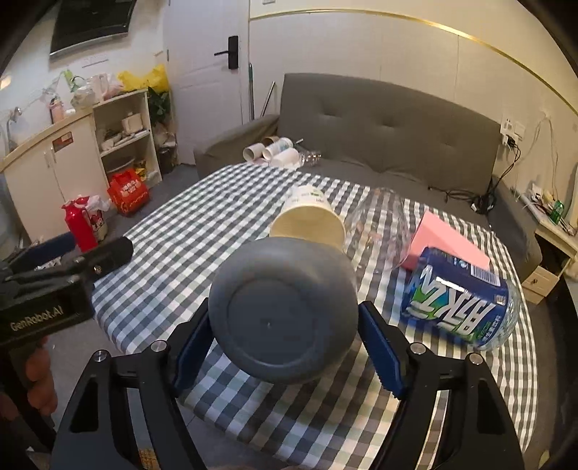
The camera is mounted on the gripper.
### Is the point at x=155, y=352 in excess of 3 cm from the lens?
Yes.

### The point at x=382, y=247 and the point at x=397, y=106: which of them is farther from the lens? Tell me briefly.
The point at x=397, y=106 lies farther out.

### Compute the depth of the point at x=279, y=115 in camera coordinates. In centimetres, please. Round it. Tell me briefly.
About 108 cm from the camera.

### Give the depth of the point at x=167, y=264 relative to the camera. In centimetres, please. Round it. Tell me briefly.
I'd say 23 cm.

